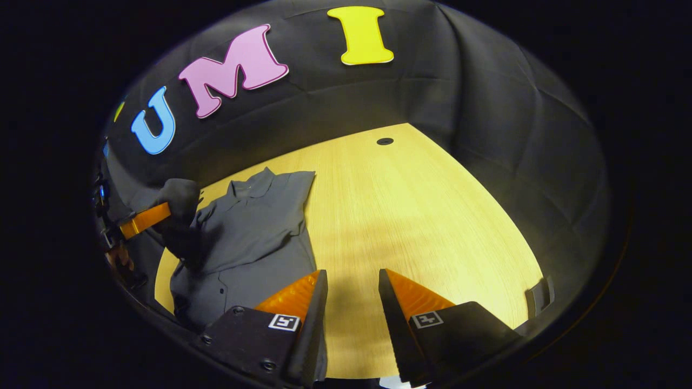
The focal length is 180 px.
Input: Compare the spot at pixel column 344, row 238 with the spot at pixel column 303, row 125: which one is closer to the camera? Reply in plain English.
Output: Checking the spot at pixel column 344, row 238 against the spot at pixel column 303, row 125, the one with less depth is the spot at pixel column 344, row 238.
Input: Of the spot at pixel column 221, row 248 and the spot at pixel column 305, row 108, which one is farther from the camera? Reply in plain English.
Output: Between the spot at pixel column 305, row 108 and the spot at pixel column 221, row 248, the object deeper in the scene is the spot at pixel column 305, row 108.
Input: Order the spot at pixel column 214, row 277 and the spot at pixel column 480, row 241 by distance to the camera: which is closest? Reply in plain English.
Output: Of the two, the spot at pixel column 214, row 277 and the spot at pixel column 480, row 241, the one nearest the camera is the spot at pixel column 480, row 241.
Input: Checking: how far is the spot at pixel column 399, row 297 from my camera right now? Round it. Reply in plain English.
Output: By my estimate, the spot at pixel column 399, row 297 is 9 cm from the camera.
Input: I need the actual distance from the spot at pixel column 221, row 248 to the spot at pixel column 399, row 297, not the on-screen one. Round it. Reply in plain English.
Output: Going straight from the spot at pixel column 221, row 248 to the spot at pixel column 399, row 297 covers 42 cm.
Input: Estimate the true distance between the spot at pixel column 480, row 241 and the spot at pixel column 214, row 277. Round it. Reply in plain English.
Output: Going straight from the spot at pixel column 480, row 241 to the spot at pixel column 214, row 277 covers 51 cm.
